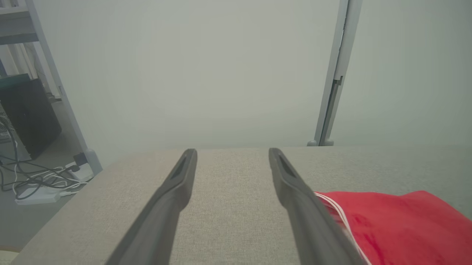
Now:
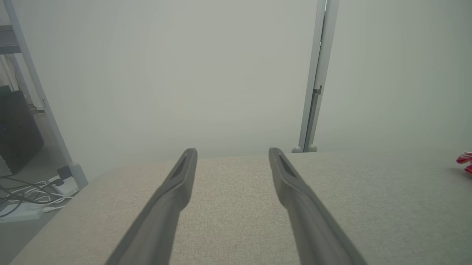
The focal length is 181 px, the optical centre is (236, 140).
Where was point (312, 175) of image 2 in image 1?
[331, 169]
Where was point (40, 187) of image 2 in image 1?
[57, 173]
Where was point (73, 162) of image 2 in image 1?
[89, 149]
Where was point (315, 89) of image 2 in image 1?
[335, 80]
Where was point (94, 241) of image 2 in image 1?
[107, 227]
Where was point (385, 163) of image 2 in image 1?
[410, 160]
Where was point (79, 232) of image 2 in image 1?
[92, 217]
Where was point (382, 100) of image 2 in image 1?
[406, 93]
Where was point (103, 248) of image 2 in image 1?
[115, 235]
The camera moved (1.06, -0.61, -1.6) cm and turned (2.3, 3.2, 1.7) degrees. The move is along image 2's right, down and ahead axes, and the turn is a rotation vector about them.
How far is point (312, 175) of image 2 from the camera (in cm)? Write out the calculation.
In image 1: (331, 169)
Lens distortion: small
Corrected for the turn = (331, 169) rotated by (-2.3, -3.2, -1.7) degrees = (320, 173)
Shift in x = 320 - 312 = 8 px, too small to triangulate
Estimated depth: about 39.3 cm
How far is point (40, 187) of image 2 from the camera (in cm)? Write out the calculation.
In image 1: (57, 173)
Lens distortion: too large to triangulate
Estimated depth: about 87.2 cm
